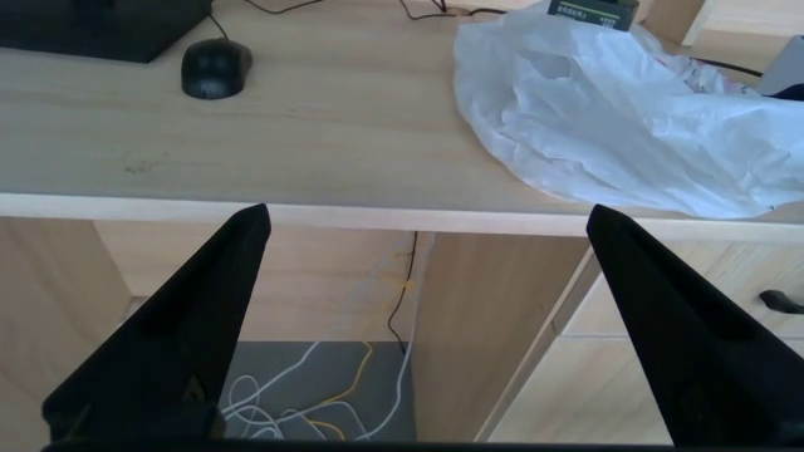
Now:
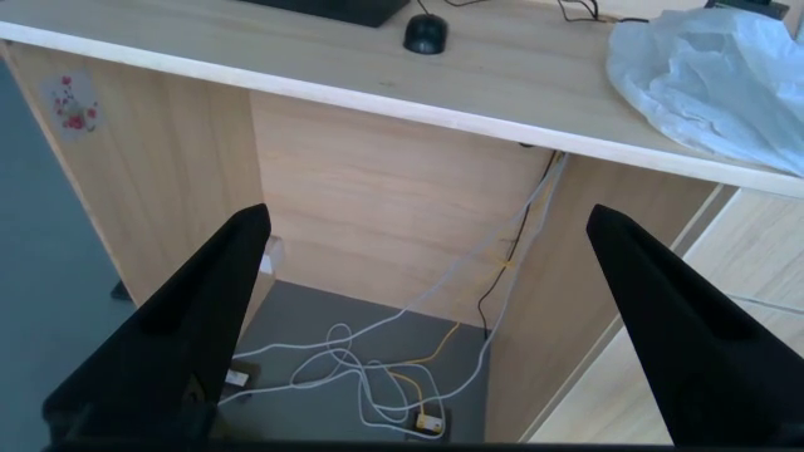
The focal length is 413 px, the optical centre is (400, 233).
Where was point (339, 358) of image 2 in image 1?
[247, 418]
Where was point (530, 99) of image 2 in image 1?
[354, 156]
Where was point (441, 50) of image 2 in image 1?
[237, 90]
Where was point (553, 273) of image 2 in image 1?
[453, 294]
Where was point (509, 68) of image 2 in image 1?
[332, 104]
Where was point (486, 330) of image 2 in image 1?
[402, 343]
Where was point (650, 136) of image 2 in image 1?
[512, 186]
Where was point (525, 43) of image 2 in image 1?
[359, 59]
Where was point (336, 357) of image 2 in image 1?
[243, 418]
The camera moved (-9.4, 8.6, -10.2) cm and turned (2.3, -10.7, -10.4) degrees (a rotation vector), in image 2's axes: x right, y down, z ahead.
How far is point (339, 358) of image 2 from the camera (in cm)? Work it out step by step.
In image 1: (247, 418)
Lens distortion: small
Without the rotation = (247, 418) rotated by (-2.3, 10.7, 10.4) degrees = (297, 404)
Disparity in y = 404 - 358 = 46 px
Pixels from centre = 404 - 233 = 171 px
Depth = (focal length × move down - pixels from centre × move ahead) / disparity = (413 × 8.6 - 171 × (-10.2)) / 46 = (3551.8 - (-1744.2)) / 46 = 5296 / 46 = 115.1 cm
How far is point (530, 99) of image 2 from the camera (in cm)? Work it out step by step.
In image 1: (354, 156)
Lens distortion: small
Without the rotation = (354, 156) rotated by (-2.3, 10.7, 10.4) degrees = (444, 173)
Disparity in x = 444 - 530 = -86 px
Pixels from centre = 444 - 400 = 44 px
Depth = (focal length × move right - pixels from centre × move ahead) / disparity = (413 × (-9.4) - 44 × (-10.2)) / (-86) = (-3882.2 - (-448.8)) / (-86) = -3433.4 / (-86) = 39.9 cm
